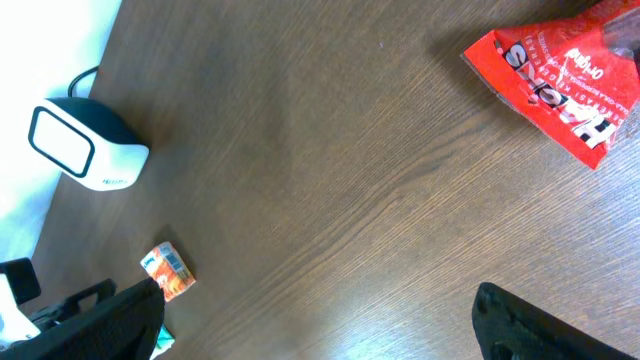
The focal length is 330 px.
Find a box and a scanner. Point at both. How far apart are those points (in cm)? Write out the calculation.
Box: at (166, 270), depth ≈ 45.9 cm
Scanner: at (85, 145), depth ≈ 40.5 cm
Offset in the image plane ≈ 18.9 cm
Depth offset = 45.9 − 40.5 = 5.4 cm
Total distance = √(offset in the image plane² + depth offset²) = √(18.9² + 5.4²) = 19.7 cm
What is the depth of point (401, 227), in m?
0.323
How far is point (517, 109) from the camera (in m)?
0.223
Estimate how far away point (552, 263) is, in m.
0.274
